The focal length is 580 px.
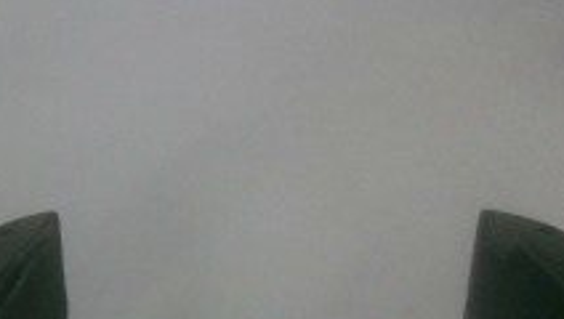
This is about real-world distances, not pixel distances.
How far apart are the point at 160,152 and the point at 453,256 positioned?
0.106 metres

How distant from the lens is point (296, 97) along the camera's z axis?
0.217 m

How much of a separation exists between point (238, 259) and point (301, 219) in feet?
0.089

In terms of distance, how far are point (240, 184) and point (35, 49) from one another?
0.278ft

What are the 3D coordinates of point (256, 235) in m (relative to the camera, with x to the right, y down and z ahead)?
(-0.008, 0.025, 0.186)

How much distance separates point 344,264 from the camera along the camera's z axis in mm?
190

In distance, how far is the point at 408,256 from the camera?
0.199m

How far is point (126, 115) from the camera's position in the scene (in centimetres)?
19.2

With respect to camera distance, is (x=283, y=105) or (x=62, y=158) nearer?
(x=62, y=158)

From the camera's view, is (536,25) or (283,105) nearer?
(283,105)

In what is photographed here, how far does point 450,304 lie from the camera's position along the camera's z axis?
0.196 m

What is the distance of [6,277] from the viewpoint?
72 mm

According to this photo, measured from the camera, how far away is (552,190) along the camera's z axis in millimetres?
233

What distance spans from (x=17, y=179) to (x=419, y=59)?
0.161 meters

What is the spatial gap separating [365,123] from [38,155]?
11.7cm

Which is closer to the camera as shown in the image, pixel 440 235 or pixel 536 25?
pixel 440 235

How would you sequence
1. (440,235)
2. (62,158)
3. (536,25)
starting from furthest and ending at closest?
(536,25) > (440,235) > (62,158)

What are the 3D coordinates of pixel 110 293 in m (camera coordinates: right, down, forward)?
(-0.050, 0.039, 0.162)

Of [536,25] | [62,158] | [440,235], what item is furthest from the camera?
[536,25]

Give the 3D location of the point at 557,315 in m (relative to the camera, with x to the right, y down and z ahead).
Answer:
(0.037, 0.021, 0.081)

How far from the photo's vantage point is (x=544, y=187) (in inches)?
9.13

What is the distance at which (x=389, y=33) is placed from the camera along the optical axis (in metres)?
0.247

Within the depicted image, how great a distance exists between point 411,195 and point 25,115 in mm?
135
